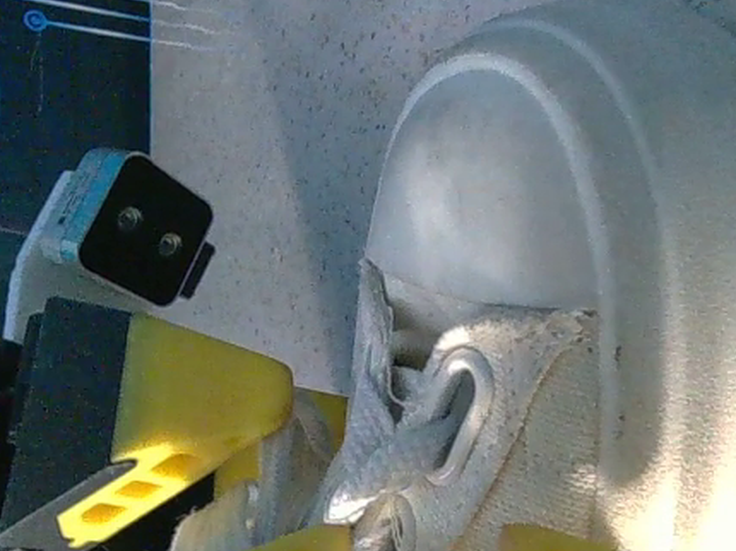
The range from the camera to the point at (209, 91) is 44.5cm.
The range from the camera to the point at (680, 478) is 9.4cm.
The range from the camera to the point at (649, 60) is 10.1cm.
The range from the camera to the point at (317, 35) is 29.1cm.
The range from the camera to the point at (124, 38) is 67.3cm.
